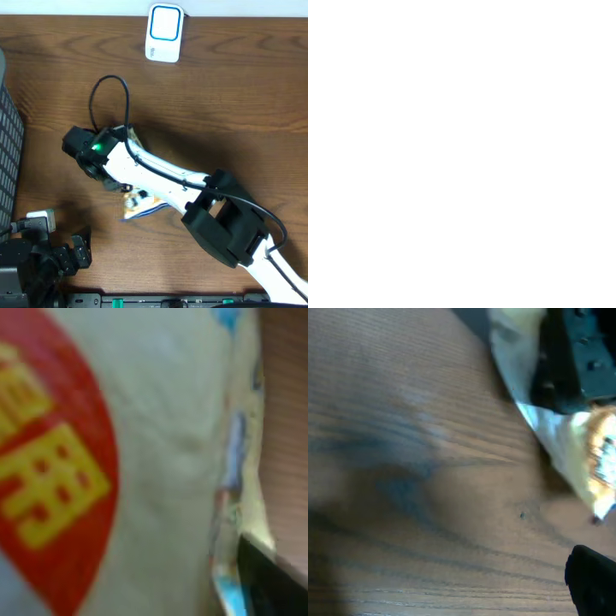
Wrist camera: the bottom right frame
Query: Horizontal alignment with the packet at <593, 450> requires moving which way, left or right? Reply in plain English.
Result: Going by the photo, right.
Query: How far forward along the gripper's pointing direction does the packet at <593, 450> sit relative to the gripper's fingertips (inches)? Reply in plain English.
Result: It's 4.5 inches.
